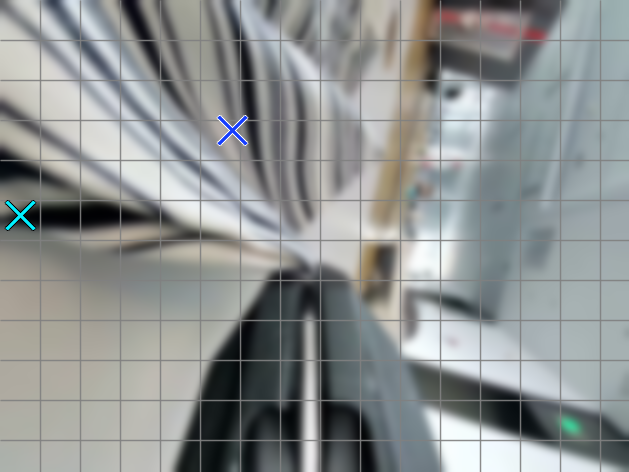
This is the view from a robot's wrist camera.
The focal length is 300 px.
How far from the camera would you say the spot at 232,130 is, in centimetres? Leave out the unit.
9.1

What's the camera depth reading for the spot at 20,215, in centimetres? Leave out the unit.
5.3

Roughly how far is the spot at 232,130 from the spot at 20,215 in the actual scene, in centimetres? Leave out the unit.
5.6

